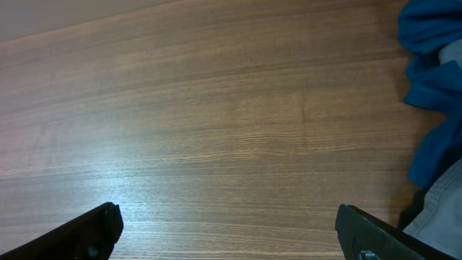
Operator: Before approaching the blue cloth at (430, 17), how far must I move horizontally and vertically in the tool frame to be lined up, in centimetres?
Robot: right 27.6 cm, up 7.8 cm
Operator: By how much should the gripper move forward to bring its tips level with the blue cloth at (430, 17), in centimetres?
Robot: about 28.5 cm
